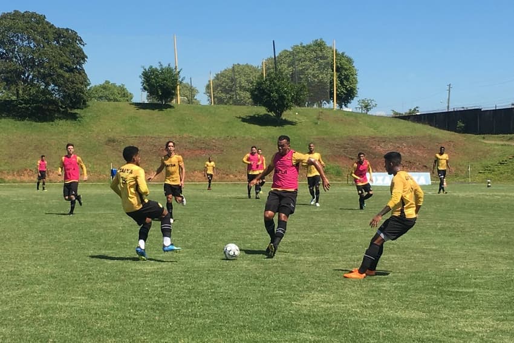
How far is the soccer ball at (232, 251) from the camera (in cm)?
1007.8
